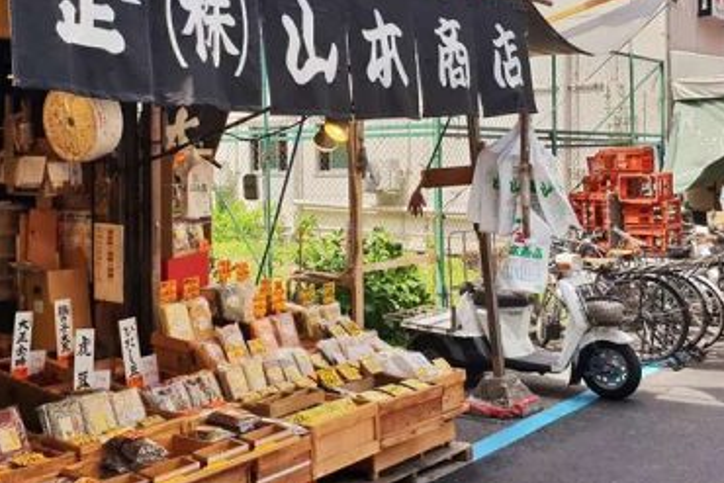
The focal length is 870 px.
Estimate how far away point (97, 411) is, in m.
5.125
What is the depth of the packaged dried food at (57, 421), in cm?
498.0
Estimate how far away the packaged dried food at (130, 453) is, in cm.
467.2
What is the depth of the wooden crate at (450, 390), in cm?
648.8
